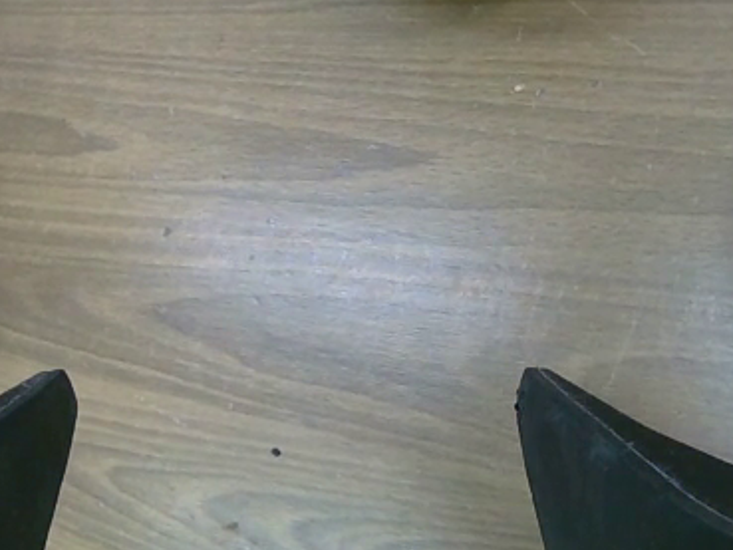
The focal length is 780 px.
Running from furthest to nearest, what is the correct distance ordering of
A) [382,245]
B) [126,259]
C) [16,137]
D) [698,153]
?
[16,137] → [126,259] → [382,245] → [698,153]

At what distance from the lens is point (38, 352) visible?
0.32m

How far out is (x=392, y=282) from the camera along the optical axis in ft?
0.88

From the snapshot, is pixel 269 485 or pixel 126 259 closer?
pixel 269 485

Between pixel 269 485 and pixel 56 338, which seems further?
pixel 56 338

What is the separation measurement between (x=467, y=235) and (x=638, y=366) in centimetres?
6.7

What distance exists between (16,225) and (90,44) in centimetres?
8.4

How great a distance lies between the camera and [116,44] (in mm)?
322

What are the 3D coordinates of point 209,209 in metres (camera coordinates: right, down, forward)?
(-0.060, -0.025, 0.297)

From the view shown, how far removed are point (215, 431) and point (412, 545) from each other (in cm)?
8.2

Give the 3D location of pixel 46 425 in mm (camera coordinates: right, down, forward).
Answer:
(-56, 26, 133)

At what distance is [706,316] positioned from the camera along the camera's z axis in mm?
235

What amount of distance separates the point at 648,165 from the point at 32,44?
0.26 metres

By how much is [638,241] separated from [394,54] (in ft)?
0.35

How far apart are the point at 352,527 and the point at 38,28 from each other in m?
0.25

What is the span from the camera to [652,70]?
0.820ft

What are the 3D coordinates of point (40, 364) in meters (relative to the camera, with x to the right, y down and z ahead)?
(-0.135, 0.037, 0.314)

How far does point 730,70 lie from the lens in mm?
243

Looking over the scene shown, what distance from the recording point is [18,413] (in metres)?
0.12

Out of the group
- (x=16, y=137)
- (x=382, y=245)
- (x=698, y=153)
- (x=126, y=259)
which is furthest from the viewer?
(x=16, y=137)

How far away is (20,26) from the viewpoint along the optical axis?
34.2 cm

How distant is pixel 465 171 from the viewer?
10.46 inches

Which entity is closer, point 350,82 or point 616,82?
point 616,82
